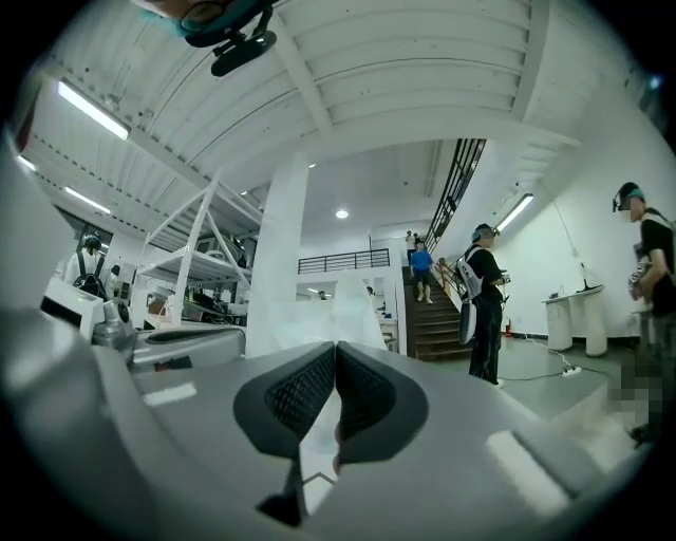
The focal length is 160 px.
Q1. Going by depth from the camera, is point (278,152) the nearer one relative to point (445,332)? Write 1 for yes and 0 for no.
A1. 1

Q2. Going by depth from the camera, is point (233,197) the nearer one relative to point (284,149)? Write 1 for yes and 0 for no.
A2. 1

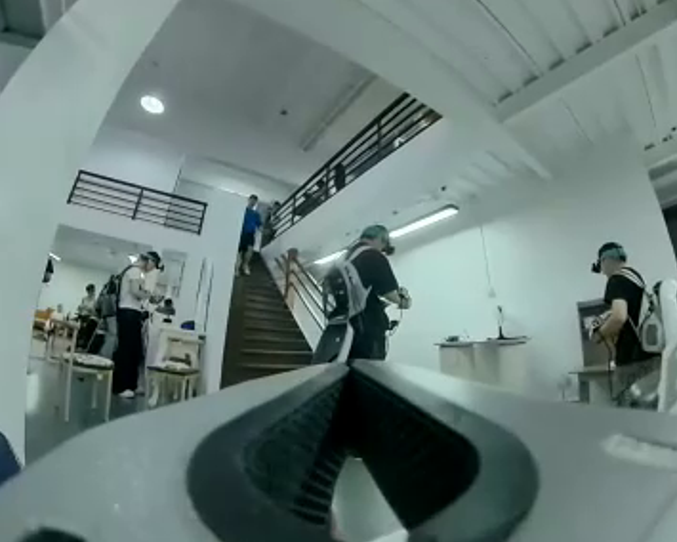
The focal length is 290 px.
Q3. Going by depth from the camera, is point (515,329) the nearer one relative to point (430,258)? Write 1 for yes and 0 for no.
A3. 1

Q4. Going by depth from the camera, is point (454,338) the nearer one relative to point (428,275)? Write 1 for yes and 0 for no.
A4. 1

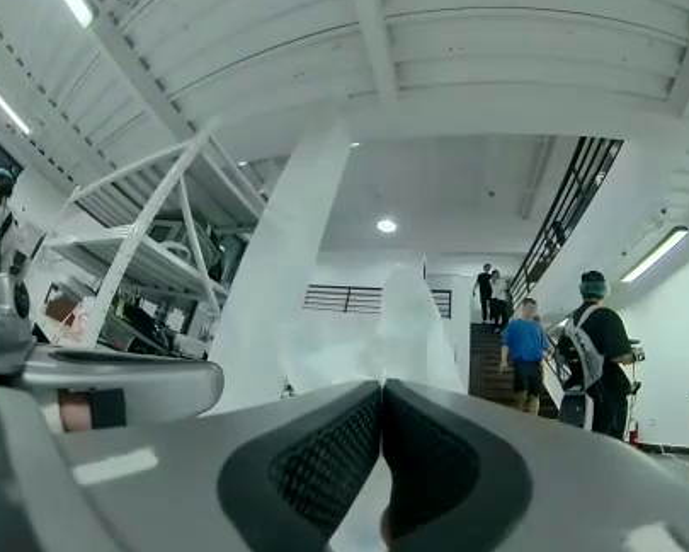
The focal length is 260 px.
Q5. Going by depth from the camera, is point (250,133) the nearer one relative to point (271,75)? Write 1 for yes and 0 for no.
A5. 0

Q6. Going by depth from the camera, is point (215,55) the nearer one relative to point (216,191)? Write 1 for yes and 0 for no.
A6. 0

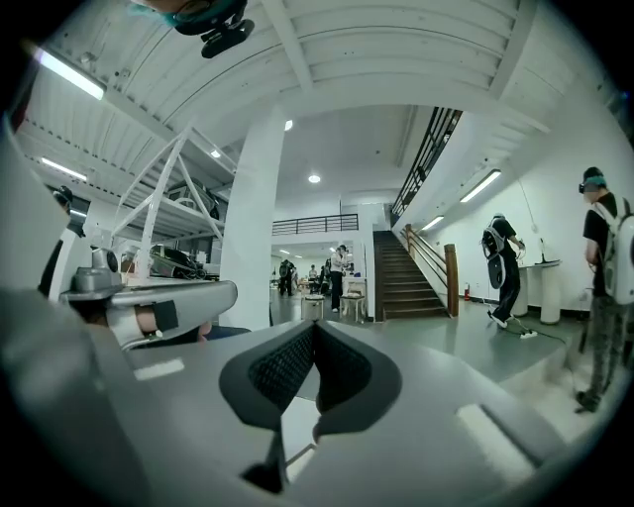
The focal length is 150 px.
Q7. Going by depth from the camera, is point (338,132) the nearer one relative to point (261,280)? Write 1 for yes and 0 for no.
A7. 0

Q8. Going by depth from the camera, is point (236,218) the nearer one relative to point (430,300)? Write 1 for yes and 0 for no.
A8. 1

